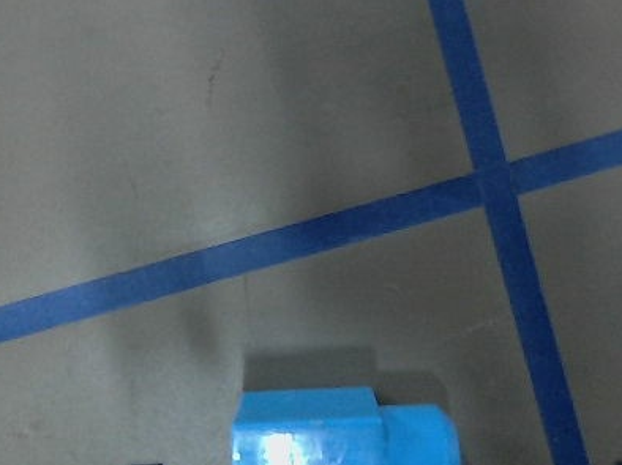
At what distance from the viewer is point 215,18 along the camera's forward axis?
20.7 centimetres

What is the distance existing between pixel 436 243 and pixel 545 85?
55 mm

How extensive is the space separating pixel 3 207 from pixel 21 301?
27 millimetres

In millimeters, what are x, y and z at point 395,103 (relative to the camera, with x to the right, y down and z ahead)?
(24, -37, 208)

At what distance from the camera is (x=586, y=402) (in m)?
0.211

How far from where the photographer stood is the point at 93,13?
0.207 meters

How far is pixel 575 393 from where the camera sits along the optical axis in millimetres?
211

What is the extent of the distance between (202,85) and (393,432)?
0.355ft

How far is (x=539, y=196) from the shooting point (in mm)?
208

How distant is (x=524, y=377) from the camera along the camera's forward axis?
21.1cm

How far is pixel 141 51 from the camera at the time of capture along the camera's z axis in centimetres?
20.8

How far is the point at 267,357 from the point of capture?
0.212 meters

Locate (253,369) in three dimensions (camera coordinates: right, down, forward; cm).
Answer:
(-1.6, 3.9, 21.2)

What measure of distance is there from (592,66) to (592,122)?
0.052 ft

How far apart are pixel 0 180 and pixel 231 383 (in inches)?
3.43

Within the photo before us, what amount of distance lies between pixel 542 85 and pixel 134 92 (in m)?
0.116

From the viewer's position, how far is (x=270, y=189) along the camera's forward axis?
0.687 ft

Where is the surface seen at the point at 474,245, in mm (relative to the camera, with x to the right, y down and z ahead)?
(47, 4, 209)
